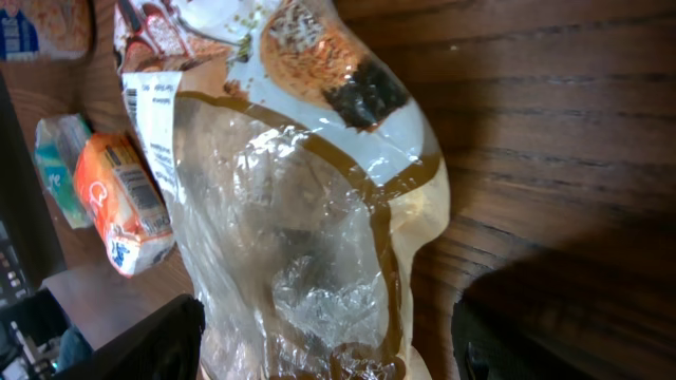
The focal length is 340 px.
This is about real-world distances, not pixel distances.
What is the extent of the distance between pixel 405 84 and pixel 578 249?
0.055m

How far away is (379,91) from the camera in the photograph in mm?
72

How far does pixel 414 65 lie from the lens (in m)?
0.085

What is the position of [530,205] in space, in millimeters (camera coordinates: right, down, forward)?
(44, 4, 77)

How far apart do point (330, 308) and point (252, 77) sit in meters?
0.065

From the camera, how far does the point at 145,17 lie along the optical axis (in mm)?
111

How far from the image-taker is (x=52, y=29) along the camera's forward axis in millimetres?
178

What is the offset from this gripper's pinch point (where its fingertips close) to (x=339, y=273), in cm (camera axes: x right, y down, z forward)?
(0.1, -1.2, -0.4)

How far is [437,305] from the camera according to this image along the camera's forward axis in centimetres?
10.1

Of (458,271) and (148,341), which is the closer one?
(148,341)

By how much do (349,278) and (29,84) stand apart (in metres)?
0.392

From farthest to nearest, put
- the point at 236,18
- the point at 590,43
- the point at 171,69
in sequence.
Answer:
1. the point at 171,69
2. the point at 236,18
3. the point at 590,43

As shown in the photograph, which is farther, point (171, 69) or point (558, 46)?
point (171, 69)

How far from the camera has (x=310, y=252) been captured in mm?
92

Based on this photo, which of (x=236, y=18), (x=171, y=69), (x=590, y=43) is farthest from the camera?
(x=171, y=69)

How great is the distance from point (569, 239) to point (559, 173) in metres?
0.015

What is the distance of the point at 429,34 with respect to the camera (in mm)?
80

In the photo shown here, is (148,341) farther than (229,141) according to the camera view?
No

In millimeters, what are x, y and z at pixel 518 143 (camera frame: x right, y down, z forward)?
(40, -10, 75)

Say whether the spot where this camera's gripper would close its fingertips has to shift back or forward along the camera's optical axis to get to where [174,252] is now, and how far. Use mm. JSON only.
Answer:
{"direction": "forward", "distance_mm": 122}

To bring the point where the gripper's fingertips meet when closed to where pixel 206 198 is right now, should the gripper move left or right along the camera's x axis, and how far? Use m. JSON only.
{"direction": "left", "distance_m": 0.037}

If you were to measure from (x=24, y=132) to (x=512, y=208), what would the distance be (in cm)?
52.3

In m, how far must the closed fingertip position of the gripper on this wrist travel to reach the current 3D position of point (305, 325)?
0.015

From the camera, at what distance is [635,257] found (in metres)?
0.068

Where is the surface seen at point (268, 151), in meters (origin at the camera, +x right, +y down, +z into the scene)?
(-0.016, -0.009, 0.085)

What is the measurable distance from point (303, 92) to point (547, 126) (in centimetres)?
5.2

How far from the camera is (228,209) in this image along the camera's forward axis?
9.5 cm
